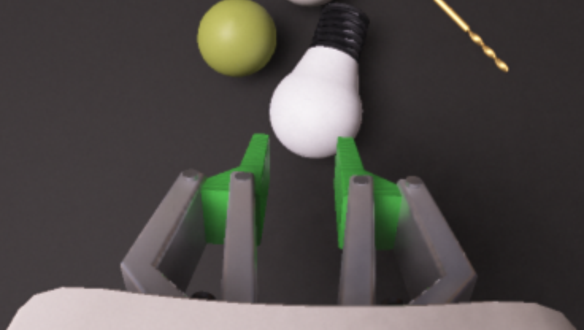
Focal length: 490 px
Tell me the distance between the camera and the ball seen at [237, 37].
A. 0.219m
B. 0.104m
C. 0.460m
Answer:
A
Tell me: the bulb seen at [322, 86] or pixel [199, 64], which is nearer the camera?
A. pixel [199, 64]
B. the bulb seen at [322, 86]
Answer:
B
Please tell me the depth of pixel [418, 37] as seen from the camera.
A. 0.068m
B. 0.167m
C. 0.260m
D. 0.107m
Answer:
C
